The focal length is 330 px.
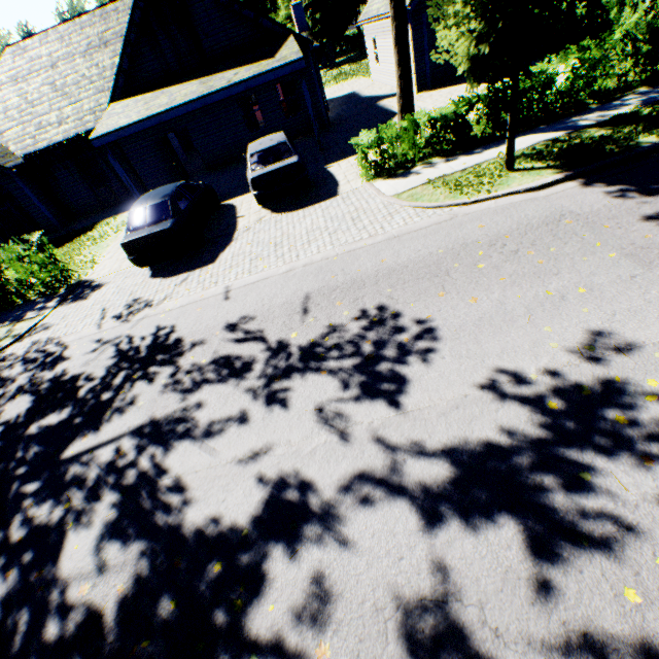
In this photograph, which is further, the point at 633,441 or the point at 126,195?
the point at 126,195

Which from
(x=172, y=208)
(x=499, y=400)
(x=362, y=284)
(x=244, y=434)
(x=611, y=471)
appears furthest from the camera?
(x=172, y=208)

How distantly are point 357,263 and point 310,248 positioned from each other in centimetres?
161

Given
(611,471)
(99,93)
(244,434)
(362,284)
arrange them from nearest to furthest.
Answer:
(611,471) → (244,434) → (362,284) → (99,93)

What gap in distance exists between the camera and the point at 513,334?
4578 mm

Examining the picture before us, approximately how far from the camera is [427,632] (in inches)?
106

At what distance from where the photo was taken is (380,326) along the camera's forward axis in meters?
5.43

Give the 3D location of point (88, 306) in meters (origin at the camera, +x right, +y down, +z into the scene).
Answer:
(-6.84, -0.66, 9.33)

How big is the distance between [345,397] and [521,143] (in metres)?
8.84

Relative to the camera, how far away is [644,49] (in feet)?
31.6

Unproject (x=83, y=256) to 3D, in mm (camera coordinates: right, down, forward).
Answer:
(-9794, -2895, 13141)

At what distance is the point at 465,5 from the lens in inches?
217

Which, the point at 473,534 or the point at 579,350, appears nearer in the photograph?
the point at 473,534

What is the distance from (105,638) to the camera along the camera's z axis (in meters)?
3.32

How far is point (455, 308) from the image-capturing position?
17.2 feet

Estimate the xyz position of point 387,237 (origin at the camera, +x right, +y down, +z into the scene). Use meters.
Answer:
(1.31, -2.08, 7.43)

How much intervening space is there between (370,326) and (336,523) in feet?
9.73

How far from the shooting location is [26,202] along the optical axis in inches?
671

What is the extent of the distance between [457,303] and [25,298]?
510 inches

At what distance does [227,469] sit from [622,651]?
400 centimetres

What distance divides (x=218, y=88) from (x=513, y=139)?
11.0m

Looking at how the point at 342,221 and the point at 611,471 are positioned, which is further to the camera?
the point at 342,221

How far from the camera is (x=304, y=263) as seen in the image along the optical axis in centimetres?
765
